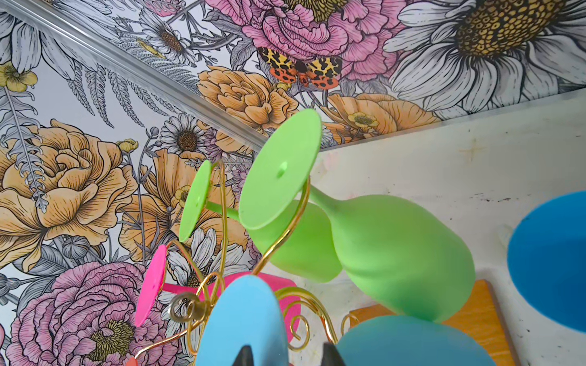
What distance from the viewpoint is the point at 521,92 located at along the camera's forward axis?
398 millimetres

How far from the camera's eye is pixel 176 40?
55.7cm

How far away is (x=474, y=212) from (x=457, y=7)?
0.792 ft

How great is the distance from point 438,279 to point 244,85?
0.556m

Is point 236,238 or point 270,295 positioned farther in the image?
point 236,238

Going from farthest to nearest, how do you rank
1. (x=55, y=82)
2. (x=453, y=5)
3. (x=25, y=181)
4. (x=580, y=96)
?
(x=55, y=82)
(x=25, y=181)
(x=580, y=96)
(x=453, y=5)

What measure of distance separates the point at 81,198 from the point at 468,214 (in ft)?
2.524

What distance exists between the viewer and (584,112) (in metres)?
0.335

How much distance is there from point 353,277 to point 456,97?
0.381 m

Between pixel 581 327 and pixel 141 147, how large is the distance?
2.569ft

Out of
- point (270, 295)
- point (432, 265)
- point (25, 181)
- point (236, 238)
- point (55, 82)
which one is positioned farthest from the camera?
point (236, 238)

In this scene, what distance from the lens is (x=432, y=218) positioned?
0.197m

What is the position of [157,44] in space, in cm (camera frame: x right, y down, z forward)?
(-28.9, -27.3, 59.0)

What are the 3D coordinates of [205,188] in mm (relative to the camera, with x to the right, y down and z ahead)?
(-72, 5, 222)

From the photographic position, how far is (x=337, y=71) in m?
0.485

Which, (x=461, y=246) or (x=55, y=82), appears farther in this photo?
(x=55, y=82)

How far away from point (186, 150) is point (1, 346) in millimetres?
552

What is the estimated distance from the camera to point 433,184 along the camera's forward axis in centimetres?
44.8

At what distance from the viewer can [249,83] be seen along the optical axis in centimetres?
61.2

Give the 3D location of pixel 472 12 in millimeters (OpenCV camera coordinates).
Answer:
(200, -177, 324)

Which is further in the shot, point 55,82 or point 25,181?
point 55,82

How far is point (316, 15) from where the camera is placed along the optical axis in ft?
1.302

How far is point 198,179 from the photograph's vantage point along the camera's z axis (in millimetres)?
263
